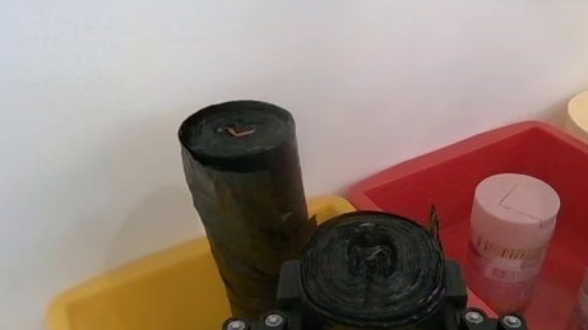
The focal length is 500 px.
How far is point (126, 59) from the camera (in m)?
0.218
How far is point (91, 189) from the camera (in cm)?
24.4
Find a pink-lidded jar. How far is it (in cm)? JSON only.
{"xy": [514, 213], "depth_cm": 29.4}
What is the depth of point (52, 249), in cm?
25.3
